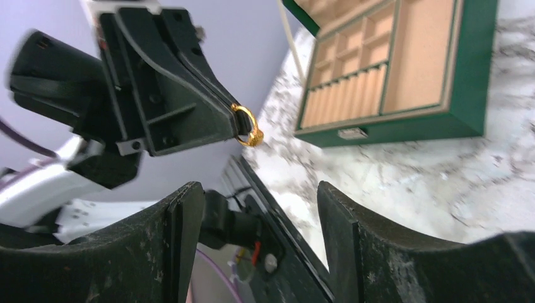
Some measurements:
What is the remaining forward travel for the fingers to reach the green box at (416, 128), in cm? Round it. 11 centimetres
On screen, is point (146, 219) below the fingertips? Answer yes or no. Yes
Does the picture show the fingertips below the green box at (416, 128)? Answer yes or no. Yes
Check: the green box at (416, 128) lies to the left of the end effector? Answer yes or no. No
